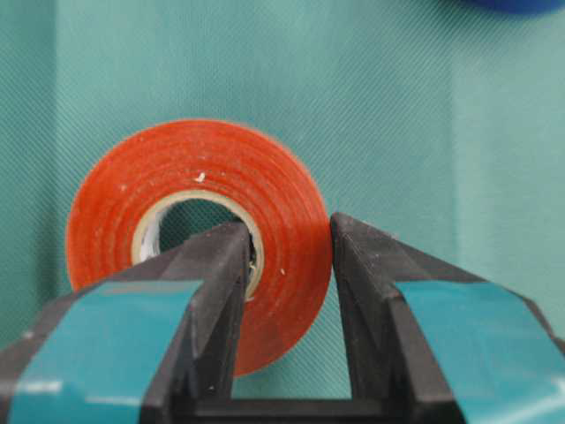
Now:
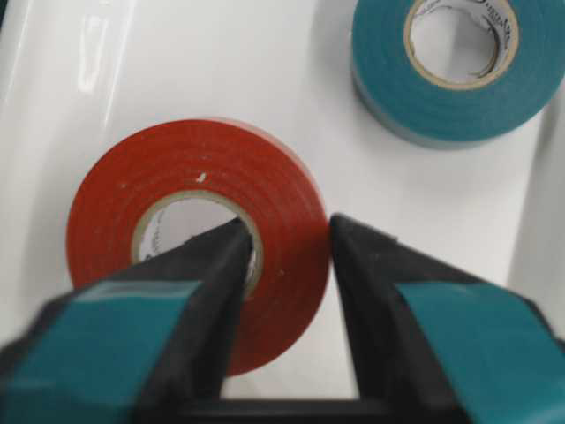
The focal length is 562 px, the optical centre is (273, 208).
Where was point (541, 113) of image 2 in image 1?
out of view
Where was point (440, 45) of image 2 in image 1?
out of view
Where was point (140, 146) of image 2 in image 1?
moved
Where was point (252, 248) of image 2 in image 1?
moved
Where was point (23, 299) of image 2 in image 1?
out of view
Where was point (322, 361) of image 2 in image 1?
out of view
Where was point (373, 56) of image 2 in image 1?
out of view
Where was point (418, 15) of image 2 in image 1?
out of view
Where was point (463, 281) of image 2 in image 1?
on the gripper
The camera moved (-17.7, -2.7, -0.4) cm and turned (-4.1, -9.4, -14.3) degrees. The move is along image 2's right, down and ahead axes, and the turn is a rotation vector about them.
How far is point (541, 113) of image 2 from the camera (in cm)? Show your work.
Same point in image 1: out of view, so can't triangulate
Depth by eye ~ 19.9 cm
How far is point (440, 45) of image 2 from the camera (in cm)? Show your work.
Same point in image 1: out of view, so can't triangulate
Depth by eye ~ 20.3 cm
